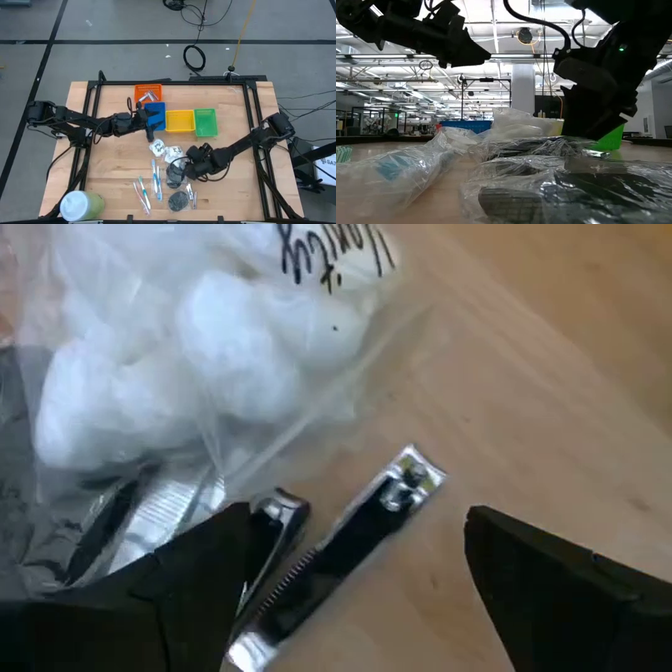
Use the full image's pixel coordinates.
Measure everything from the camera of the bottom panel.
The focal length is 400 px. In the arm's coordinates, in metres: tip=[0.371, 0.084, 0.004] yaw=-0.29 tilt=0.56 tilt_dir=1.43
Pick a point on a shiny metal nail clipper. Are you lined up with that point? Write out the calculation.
Shiny metal nail clipper: at (343, 549)
Going straight down, the gripper lands at: (354, 518)
Error right in the image: about -0.003 m
Error up in the image: about -0.009 m
Image right, in the arm's axes = (cos(yaw), sin(yaw)) = (cos(-0.29), sin(-0.29)) = (0.958, -0.286)
Image up, in the arm's axes = (-sin(yaw), cos(yaw)) = (0.286, 0.958)
Move = error right * image right + error up * image up = -0.003 * (0.958, -0.286) + (-0.009) * (0.286, 0.958) = (-0.005, -0.008) m
Target = tip + move = (0.371, 0.084) + (-0.005, -0.008) = (0.366, 0.076) m
Length of the move = sqrt((-0.005)^2 + (-0.008)^2) = 0.009 m
Lined up (within 0.02 m)? 0.009 < 0.02, so yes
